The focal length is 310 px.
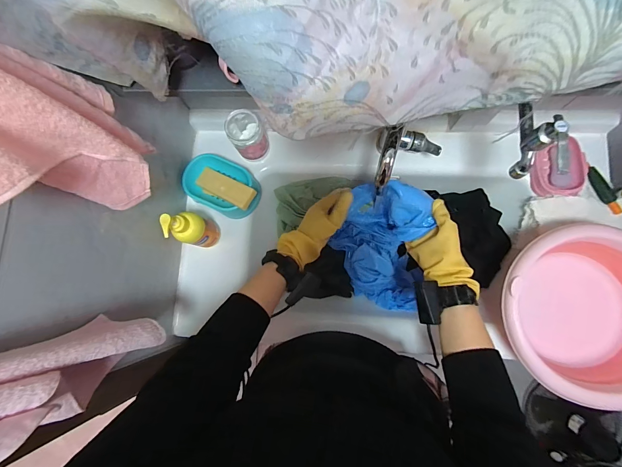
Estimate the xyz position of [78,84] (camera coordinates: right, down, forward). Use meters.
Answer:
(-0.283, -0.181, 0.382)

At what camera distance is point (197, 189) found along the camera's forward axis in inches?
27.47

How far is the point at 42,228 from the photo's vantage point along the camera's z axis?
1.268 ft

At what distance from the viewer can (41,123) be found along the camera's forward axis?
304 mm

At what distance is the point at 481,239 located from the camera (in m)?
0.723

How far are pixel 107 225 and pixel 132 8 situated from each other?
352 mm

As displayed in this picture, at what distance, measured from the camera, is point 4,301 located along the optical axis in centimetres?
34.9

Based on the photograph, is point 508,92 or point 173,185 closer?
point 508,92

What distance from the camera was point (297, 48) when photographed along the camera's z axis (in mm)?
235

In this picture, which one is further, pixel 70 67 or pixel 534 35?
pixel 70 67

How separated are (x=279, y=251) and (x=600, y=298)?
63.6 centimetres

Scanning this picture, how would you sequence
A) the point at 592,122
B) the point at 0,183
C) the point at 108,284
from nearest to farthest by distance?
the point at 0,183, the point at 108,284, the point at 592,122

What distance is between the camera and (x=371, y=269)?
0.686m

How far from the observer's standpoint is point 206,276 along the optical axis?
0.722 metres

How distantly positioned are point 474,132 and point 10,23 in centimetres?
73.4

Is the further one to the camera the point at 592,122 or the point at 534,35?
the point at 592,122

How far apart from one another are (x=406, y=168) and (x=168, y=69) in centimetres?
53.5

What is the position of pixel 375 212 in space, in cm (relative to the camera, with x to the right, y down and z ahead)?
(13.2, -4.4, 64.1)

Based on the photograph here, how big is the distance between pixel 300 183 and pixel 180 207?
0.944 feet

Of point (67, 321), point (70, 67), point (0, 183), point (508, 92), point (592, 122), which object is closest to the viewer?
point (0, 183)

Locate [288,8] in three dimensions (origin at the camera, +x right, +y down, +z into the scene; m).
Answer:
(-0.015, -0.149, 0.209)

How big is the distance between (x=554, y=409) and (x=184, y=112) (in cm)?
161.6

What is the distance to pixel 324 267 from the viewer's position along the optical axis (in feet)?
2.349
